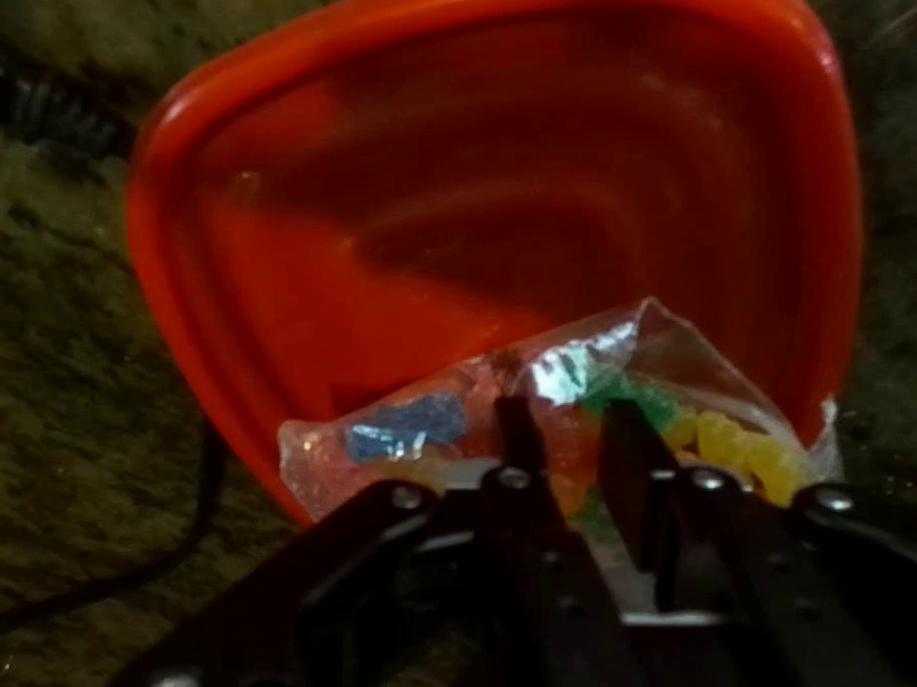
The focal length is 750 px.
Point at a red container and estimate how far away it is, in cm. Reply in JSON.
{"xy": [443, 172], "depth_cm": 16.1}
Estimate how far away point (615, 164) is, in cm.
15.8
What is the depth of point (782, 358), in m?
0.172
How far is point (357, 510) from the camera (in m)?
0.117
